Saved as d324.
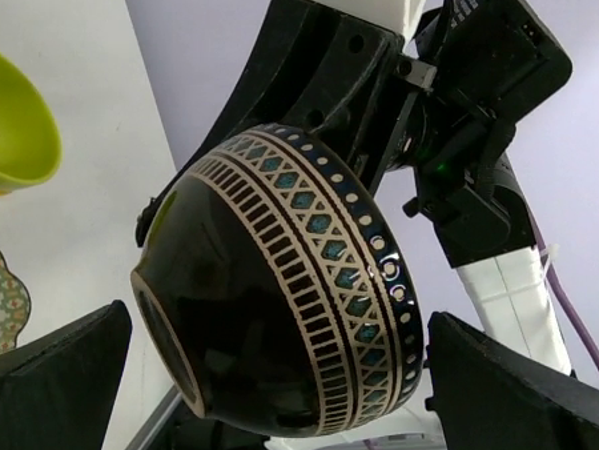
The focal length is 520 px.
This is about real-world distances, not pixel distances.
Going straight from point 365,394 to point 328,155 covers 2.7 in.
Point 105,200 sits 24.0 in from the camera.
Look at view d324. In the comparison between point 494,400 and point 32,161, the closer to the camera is point 494,400.
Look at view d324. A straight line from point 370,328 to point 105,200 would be 21.2 in long.
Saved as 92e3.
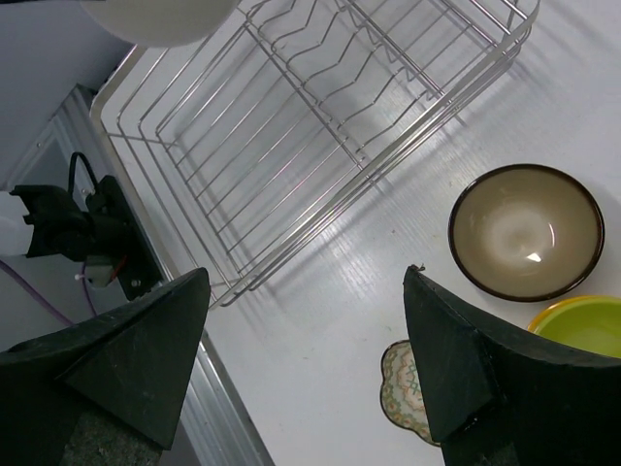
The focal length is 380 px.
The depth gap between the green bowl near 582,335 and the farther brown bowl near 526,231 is 2.3 in.
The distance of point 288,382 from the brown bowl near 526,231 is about 12.2 in.
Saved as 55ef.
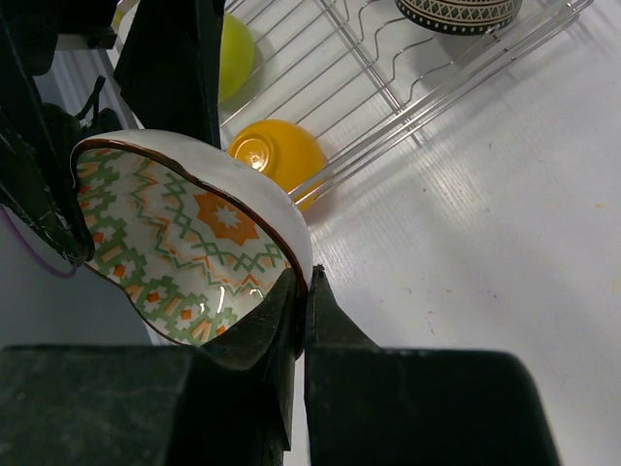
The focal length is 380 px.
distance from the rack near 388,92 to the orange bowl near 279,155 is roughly 5.8 in
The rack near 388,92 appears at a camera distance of 16.3 in.
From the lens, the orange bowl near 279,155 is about 14.2 in away.
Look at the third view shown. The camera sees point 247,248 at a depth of 6.3 in.
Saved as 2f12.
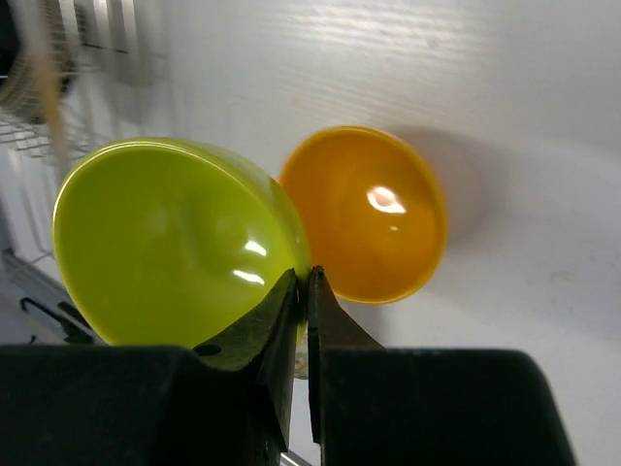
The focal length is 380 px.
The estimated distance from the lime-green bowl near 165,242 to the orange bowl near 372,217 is 5.4 in.
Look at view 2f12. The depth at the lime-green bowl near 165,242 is 7.2 in.
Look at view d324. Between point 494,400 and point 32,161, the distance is 16.0 in.
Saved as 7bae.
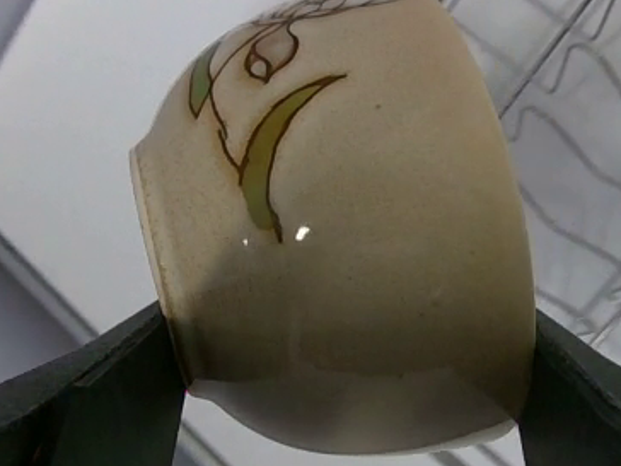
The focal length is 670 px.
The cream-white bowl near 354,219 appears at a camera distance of 4.3 in.
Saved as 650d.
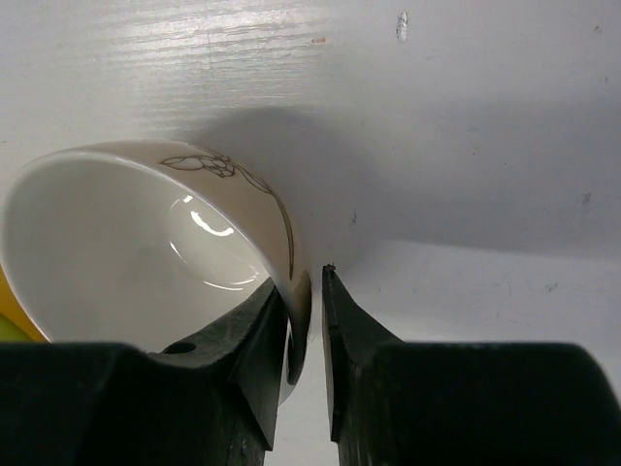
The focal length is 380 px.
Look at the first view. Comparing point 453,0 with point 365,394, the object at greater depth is point 453,0.
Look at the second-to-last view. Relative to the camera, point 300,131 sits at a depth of 4.4 in.
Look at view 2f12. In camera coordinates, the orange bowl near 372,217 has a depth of 10.4 in.
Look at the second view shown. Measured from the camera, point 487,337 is 3.2 in away.
